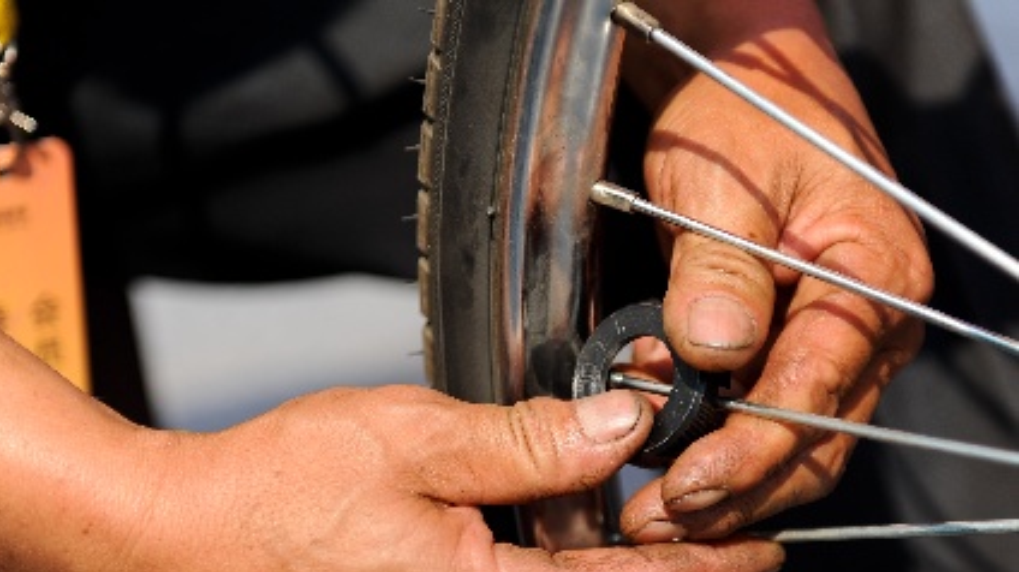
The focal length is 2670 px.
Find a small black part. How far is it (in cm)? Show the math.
Location: (683, 395)
Endpoints: (602, 323), (698, 438)
Apparent size = sqrt((698 - 602)**2 + (438 - 323)**2) = 150 px
Actual size ~ 3.7 cm
Depth = focal length * actual size / apparent size = 2670 * 3.7 / 150 = 65.9 cm
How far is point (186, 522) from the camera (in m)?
0.637
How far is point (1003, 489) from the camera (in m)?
0.930
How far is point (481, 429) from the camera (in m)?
0.648
